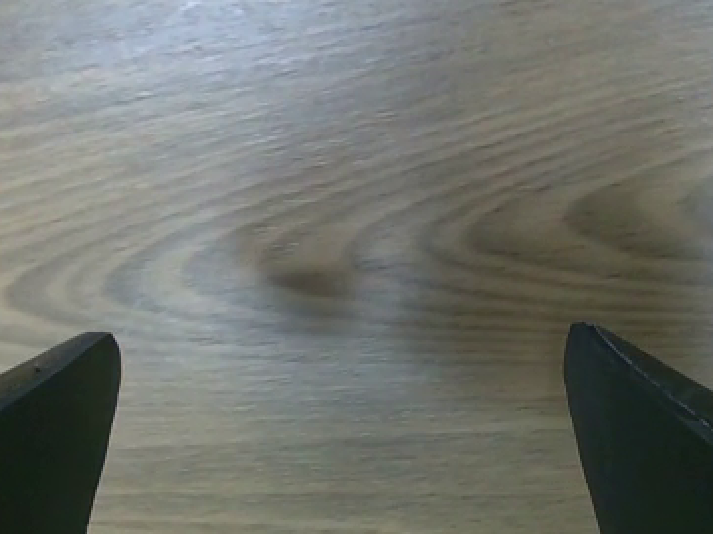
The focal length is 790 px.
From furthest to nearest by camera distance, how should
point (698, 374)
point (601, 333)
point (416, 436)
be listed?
point (416, 436)
point (698, 374)
point (601, 333)

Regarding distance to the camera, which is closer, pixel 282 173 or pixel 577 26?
pixel 577 26

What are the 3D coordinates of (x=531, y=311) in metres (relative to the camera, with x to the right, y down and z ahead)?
(0.036, 0.009, 0.162)

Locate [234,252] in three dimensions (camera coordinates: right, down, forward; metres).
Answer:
(-0.027, -0.003, 0.175)

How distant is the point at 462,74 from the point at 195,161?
0.061 m

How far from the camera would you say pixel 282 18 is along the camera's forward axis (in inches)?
6.15

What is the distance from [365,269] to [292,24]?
0.053 m

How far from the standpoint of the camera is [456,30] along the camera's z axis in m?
0.148

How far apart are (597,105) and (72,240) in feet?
0.398

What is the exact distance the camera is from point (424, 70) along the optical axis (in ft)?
0.499

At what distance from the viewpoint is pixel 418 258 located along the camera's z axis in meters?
0.164

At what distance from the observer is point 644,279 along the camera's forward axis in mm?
153

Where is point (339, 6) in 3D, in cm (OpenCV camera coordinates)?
(-0.3, -5.1, 15.3)

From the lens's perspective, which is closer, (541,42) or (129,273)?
(541,42)

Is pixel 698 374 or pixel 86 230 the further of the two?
pixel 86 230

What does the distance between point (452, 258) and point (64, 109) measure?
0.093 m

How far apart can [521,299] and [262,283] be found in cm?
5.7

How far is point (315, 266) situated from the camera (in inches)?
6.73

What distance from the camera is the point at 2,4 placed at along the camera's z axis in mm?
171

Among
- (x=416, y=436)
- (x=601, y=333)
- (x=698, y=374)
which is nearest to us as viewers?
(x=601, y=333)

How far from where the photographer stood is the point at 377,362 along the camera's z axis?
6.87 inches

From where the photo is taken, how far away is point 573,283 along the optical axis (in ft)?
0.517

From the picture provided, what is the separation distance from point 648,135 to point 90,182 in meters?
0.121
